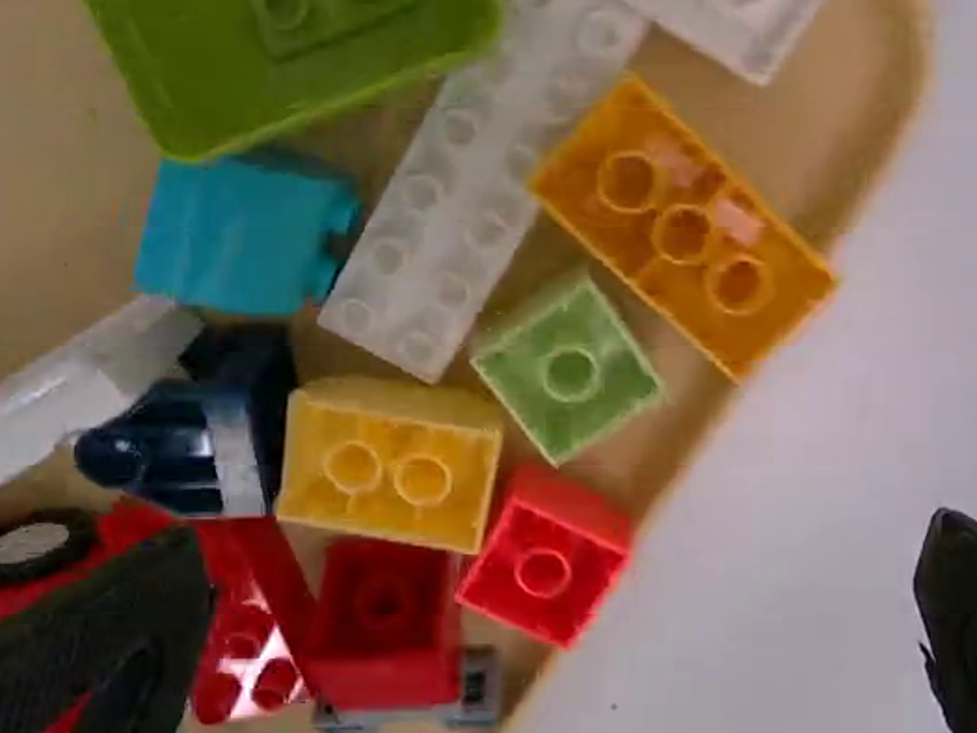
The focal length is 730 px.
camera depth of the light green brick at (568, 369): 16 cm
the yellow brick at (391, 464) separation from fingertips: 8 cm
the orange brick at (685, 231) offset from the jaw tips along pointing direction: 7 cm
